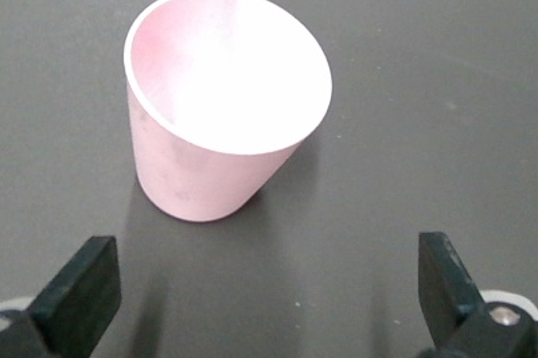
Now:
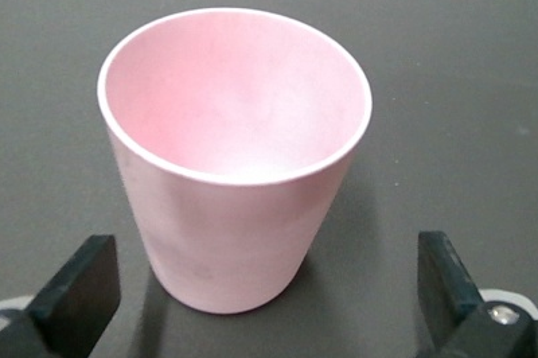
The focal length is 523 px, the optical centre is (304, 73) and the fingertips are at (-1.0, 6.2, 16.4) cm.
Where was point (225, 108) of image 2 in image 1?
[214, 66]
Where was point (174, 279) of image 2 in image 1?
[158, 194]
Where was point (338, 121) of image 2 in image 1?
[305, 104]
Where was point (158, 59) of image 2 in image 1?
[168, 27]
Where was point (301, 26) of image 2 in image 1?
[287, 15]
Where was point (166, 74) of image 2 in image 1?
[172, 40]
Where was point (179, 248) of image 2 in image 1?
[169, 178]
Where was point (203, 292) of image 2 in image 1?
[178, 206]
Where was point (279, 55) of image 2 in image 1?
[263, 36]
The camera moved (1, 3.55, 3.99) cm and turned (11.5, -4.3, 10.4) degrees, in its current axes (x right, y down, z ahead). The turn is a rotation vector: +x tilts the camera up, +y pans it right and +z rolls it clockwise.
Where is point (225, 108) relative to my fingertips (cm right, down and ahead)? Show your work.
Match in image 1: (214, 66)
Lens distortion: small
Without the rotation = (214, 66) rotated by (-11.5, 4.3, -10.4) degrees = (262, 184)
Shift in y = 184 - 108 = 76 px
Pixels from centre = 184 - 73 = 111 px
Depth = (focal length * move down - pixels from centre * move ahead) / shift = (523 * 3.55 - 111 * 3.99) / 76 = (1856.65 - 442.89) / 76 = 1413.76 / 76 = 18.6 cm
Right of the camera = (x - centre x) * depth / focal length = (225 - 304) * 18.6 / 523 = -2.8 cm
Down from the camera = (y - centre y) * depth / focal length = (108 - 73) * 18.6 / 523 = 1.2 cm
From the fingertips = (right, down, depth) - fingertips = (-2.8, 1.2, 18.6) - (-1.0, 6.2, 16.4) = (-1.8, -5.0, 2.2) cm
Would the fingertips close on that exact spot? no
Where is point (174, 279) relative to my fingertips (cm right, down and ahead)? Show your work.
Match in image 1: (158, 194)
Lens distortion: small
Without the rotation = (158, 194) rotated by (-11.5, 4.3, -10.4) degrees = (225, 331)
Shift in y = 331 - 279 = 52 px
Pixels from centre = 331 - 73 = 258 px
Depth = (focal length * move down - pixels from centre * move ahead) / shift = (523 * 3.55 - 258 * 3.99) / 52 = (1856.65 - 1029.42) / 52 = 827.23 / 52 = 15.9 cm
Right of the camera = (x - centre x) * depth / focal length = (174 - 304) * 15.9 / 523 = -4.0 cm
Down from the camera = (y - centre y) * depth / focal length = (279 - 73) * 15.9 / 523 = 6.3 cm
From the fingertips = (right, down, depth) - fingertips = (-4.0, 6.3, 15.9) - (-1.0, 6.2, 16.4) = (-3.0, 0.1, -0.5) cm
Would the fingertips close on that exact spot? maybe
